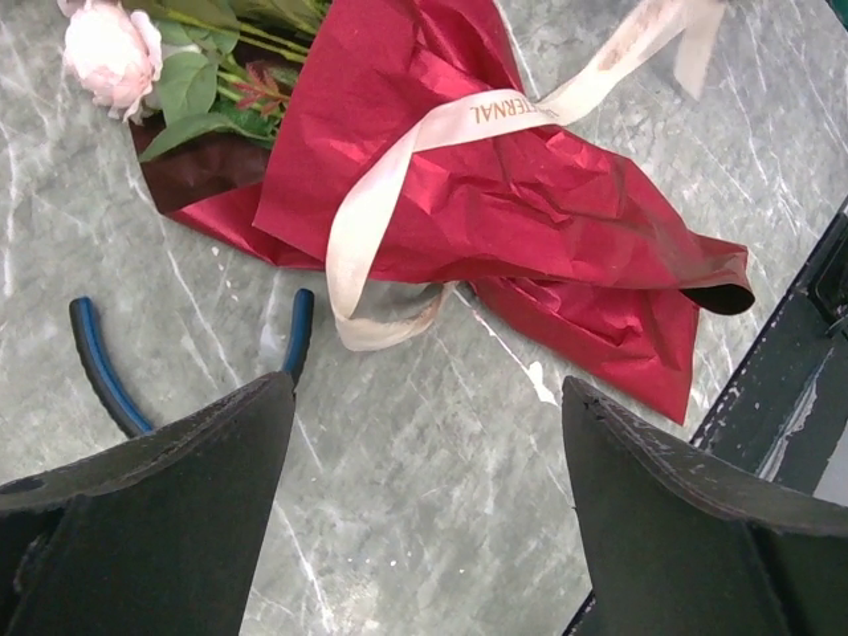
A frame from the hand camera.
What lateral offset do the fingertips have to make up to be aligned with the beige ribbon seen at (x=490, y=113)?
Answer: 2.8 centimeters right, approximately.
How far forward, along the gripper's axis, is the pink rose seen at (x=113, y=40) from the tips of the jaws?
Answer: Close to 20.1 centimeters.
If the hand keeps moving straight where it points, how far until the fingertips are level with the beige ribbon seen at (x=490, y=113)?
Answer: Approximately 22.1 centimeters.
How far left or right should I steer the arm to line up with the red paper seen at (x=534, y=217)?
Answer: Best guess: 5.5 centimeters right.
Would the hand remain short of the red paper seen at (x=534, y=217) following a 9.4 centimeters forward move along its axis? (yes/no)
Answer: Yes.
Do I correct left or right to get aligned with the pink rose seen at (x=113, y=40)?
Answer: Looks like left.
